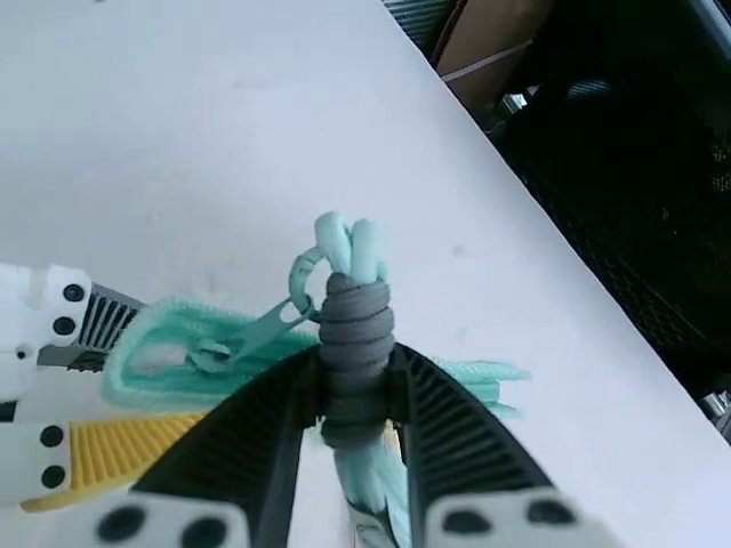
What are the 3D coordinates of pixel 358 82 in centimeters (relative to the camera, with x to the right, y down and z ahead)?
(-1.7, -17.2, 46.2)

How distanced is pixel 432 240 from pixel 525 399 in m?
0.144

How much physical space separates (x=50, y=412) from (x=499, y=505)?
28.9 cm

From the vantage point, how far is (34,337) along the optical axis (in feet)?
0.457

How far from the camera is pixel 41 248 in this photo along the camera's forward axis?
31.3cm

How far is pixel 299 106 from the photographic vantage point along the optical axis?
42.7 cm

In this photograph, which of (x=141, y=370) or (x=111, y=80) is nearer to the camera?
(x=141, y=370)

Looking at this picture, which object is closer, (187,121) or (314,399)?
(314,399)

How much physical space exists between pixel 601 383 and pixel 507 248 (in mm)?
135

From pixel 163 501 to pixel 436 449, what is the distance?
4.6 centimetres

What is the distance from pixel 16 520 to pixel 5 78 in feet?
0.931

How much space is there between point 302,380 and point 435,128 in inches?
15.64

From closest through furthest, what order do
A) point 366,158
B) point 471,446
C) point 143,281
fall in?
point 471,446
point 143,281
point 366,158

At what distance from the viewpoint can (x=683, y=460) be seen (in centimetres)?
42.7

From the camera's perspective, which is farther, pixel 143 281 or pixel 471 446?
pixel 143 281

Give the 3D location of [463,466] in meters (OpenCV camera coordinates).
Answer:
(0.015, 0.033, 0.089)

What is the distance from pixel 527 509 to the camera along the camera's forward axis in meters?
0.077

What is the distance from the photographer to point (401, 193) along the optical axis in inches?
16.93

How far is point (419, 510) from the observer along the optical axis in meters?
0.080

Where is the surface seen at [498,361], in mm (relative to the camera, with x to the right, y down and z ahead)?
(94, 68, 400)

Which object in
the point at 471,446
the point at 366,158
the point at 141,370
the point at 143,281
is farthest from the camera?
the point at 366,158

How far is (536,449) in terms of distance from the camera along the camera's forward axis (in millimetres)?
382

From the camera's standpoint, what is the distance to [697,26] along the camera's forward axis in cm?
40.4
